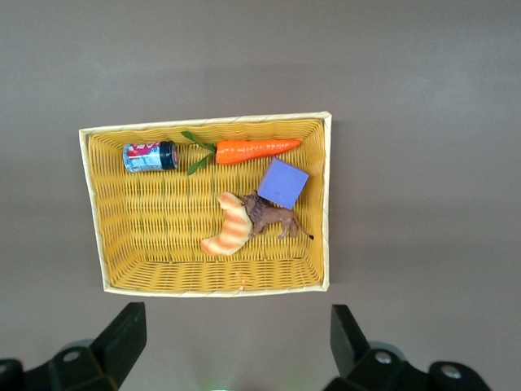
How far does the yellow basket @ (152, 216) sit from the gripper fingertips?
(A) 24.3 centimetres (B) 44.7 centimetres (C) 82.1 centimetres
(B) 44.7 centimetres
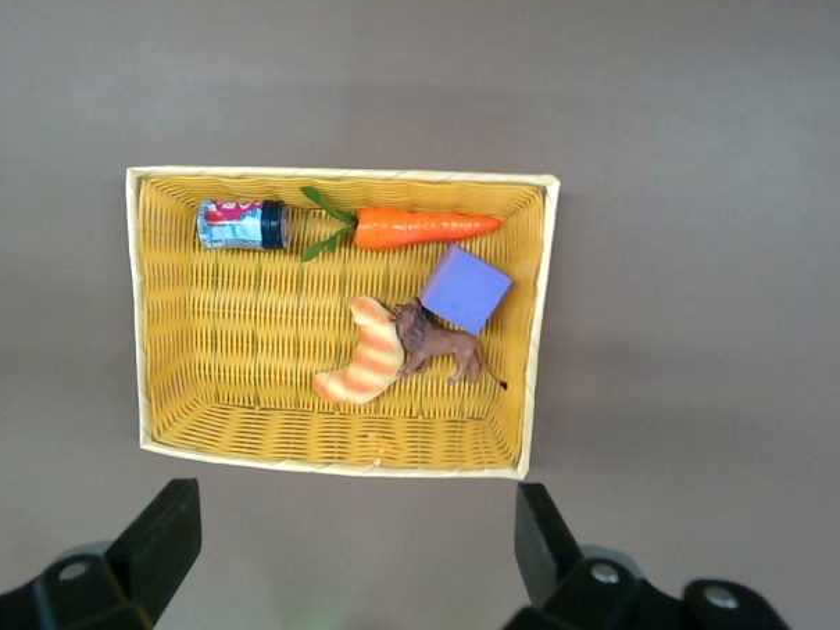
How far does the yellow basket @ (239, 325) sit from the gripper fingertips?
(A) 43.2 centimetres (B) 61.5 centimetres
(A) 43.2 centimetres
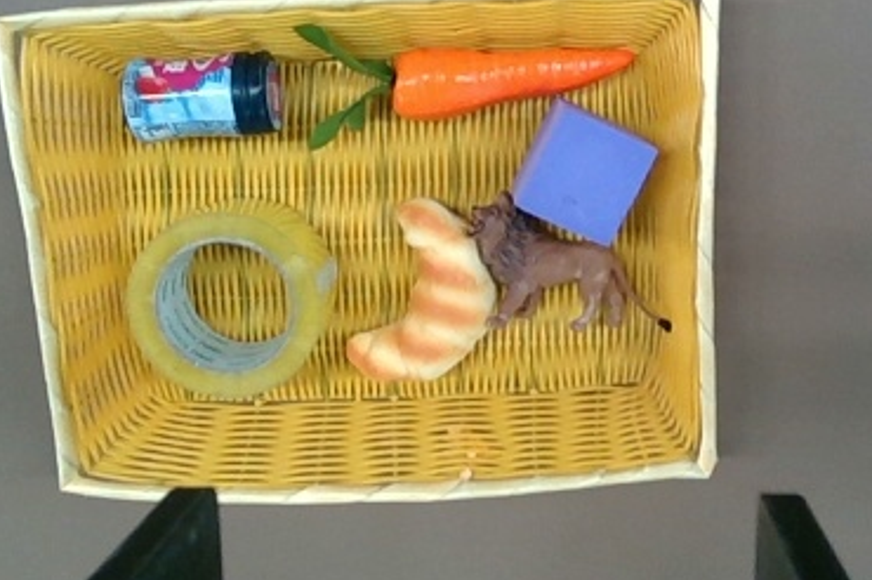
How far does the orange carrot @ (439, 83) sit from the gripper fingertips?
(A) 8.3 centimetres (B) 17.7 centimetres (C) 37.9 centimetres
(C) 37.9 centimetres
